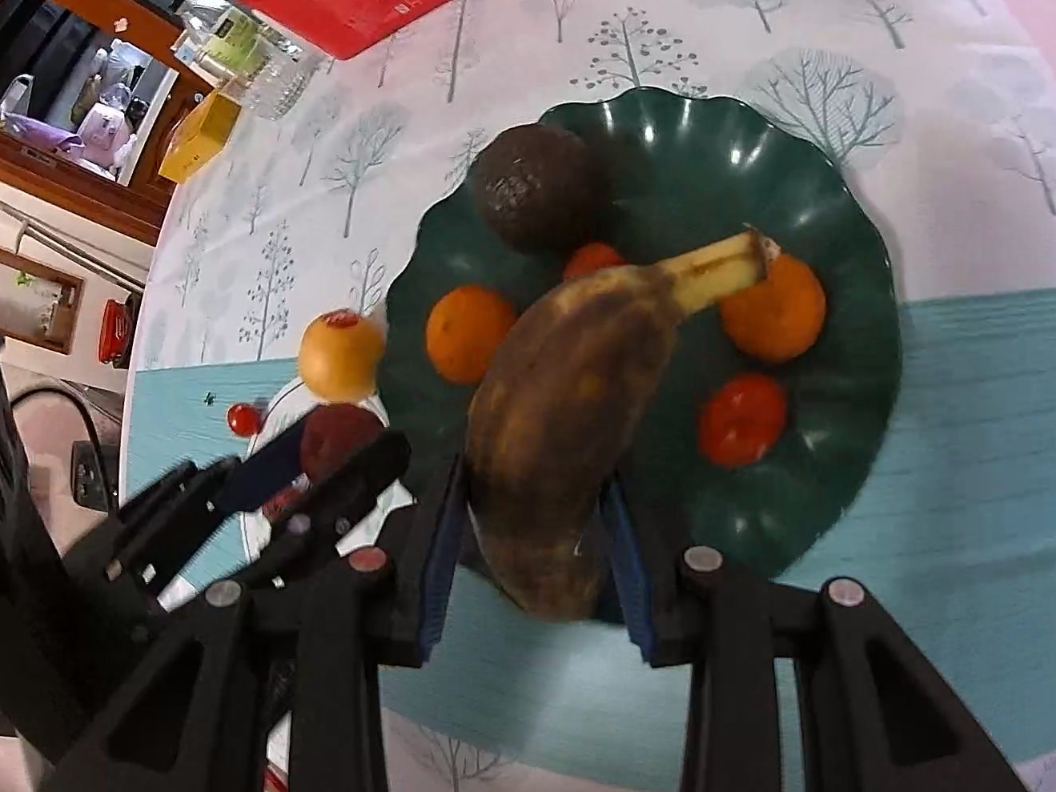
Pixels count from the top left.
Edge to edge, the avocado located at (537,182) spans 6 centimetres.
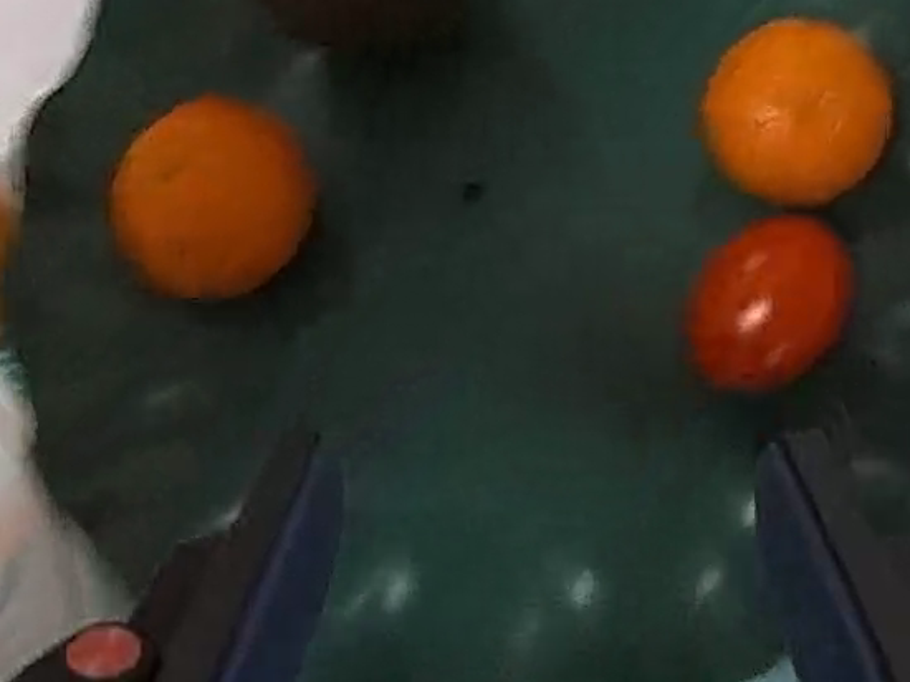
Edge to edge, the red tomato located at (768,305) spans 3 centimetres.
